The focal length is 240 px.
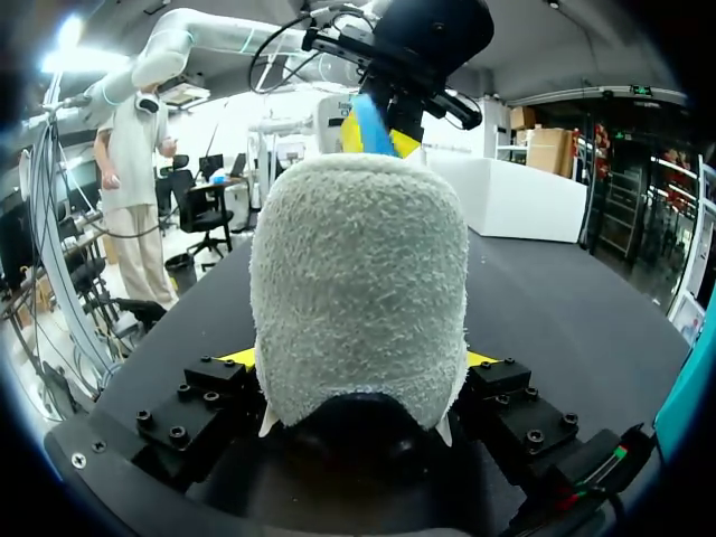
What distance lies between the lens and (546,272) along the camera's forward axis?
261mm

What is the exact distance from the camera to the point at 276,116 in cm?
156.5

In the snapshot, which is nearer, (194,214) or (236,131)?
(194,214)

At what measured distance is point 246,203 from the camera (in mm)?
2098

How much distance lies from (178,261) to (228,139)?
368.0 centimetres

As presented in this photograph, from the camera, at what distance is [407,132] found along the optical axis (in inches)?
5.05

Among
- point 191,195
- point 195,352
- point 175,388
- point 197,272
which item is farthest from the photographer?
point 197,272

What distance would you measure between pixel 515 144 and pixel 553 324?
5244 millimetres

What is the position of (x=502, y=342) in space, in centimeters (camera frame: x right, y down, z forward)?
(11.0, 6.1, 15.1)

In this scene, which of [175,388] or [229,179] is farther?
[229,179]

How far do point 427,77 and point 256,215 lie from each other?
1976 millimetres

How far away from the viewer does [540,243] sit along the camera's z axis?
0.377m

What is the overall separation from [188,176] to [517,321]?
2.632 metres

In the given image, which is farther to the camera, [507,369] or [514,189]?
[514,189]

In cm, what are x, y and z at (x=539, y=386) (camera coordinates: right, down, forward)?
(12.0, 8.2, 10.7)

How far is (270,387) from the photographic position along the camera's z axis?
0.058 meters

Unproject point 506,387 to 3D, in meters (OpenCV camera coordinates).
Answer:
(0.051, 0.043, 0.063)

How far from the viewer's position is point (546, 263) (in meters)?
0.287

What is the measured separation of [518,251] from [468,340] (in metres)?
0.264

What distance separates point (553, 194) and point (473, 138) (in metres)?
4.673

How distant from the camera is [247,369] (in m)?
0.076

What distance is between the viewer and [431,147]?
145.19 inches

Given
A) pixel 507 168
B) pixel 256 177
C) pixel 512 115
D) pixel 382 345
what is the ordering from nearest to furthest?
pixel 382 345, pixel 507 168, pixel 256 177, pixel 512 115
